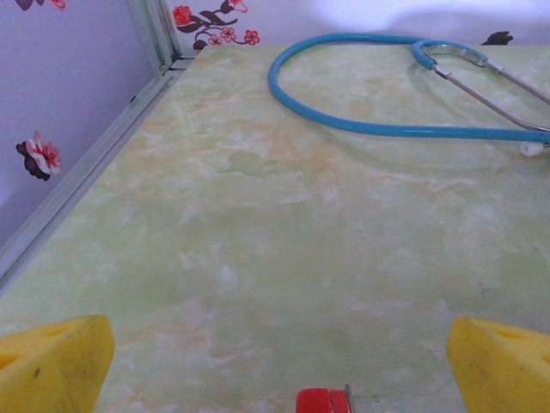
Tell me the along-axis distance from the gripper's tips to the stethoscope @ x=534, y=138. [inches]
Roughly 6.2 in.
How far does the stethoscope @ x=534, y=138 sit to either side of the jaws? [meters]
It comes to 0.173 m right.
